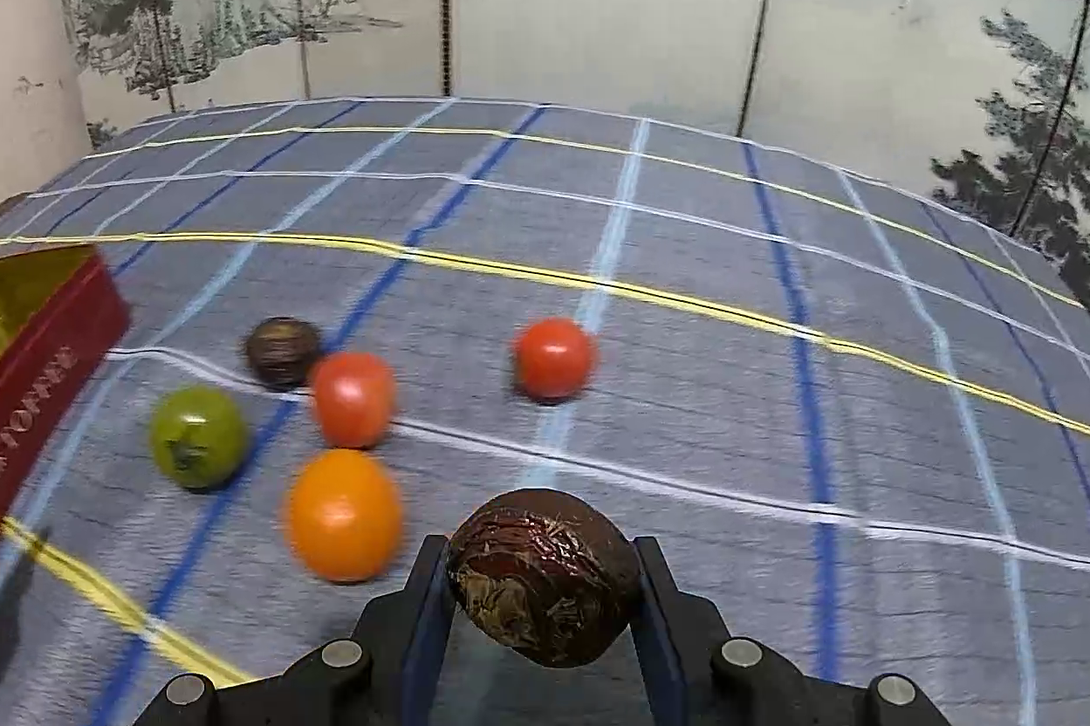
<question>If the image's left-right axis were kept as is, which side of the green fruit at (200,437) would the dark brown fruit at (539,567) be on: right or left?</question>
<answer>Right.</answer>
<question>To make 'the green fruit at (200,437) is ___ the camera than the dark brown fruit at (539,567)' true, which would you put in the blank, farther from or closer to?</question>
<answer>Farther from.</answer>
<question>In the camera's image, would moving the green fruit at (200,437) straight to the right head it toward the dark brown fruit at (539,567)?</question>
<answer>Yes.</answer>
<question>If the green fruit at (200,437) and the dark brown fruit at (539,567) were towed in a line straight toward the camera, would the dark brown fruit at (539,567) be in front?</question>
<answer>Yes.</answer>
